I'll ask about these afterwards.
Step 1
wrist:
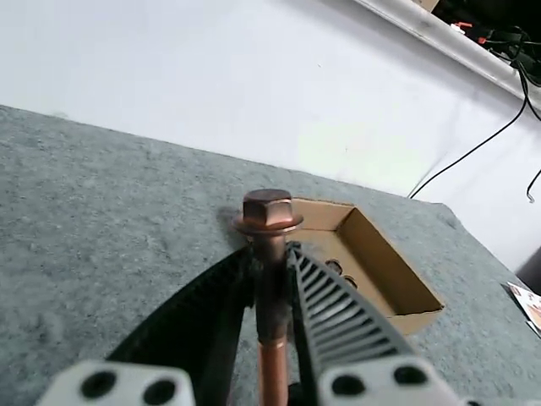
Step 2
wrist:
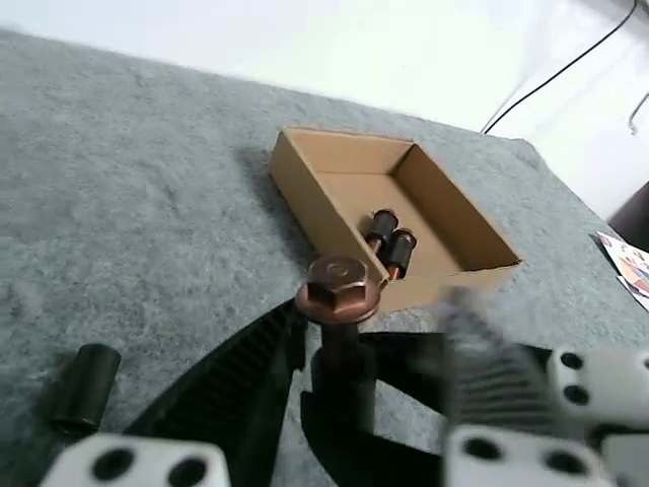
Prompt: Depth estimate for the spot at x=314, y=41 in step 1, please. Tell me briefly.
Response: 484mm.

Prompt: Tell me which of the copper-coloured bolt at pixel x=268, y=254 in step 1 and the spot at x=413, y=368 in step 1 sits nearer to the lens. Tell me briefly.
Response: The spot at x=413, y=368 in step 1.

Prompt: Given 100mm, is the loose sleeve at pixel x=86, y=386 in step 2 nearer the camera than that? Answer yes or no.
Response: no

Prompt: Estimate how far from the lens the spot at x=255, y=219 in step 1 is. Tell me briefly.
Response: Depth: 112mm.

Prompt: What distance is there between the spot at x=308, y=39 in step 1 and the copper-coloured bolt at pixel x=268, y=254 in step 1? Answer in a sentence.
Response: I'd say 429mm.

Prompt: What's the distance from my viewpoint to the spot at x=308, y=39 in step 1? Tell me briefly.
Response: 478mm or so.

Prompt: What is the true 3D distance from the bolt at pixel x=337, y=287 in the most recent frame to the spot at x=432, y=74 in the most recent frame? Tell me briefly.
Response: approx 532mm

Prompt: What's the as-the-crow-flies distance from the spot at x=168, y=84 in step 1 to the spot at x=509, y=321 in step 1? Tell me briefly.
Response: approx 519mm

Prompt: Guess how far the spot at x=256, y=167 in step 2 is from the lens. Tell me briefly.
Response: About 363mm.

